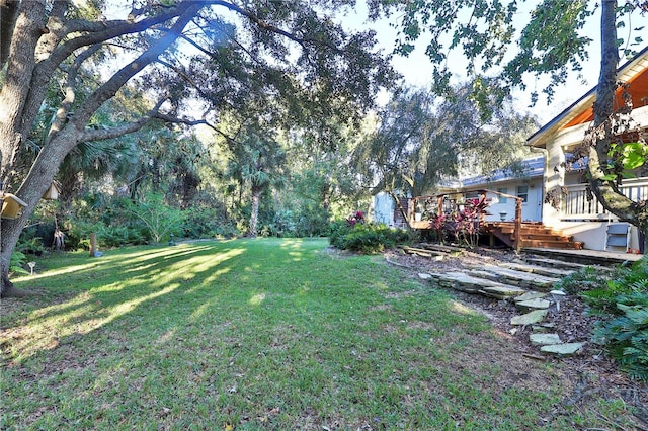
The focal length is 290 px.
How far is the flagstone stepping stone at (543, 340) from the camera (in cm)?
324.8
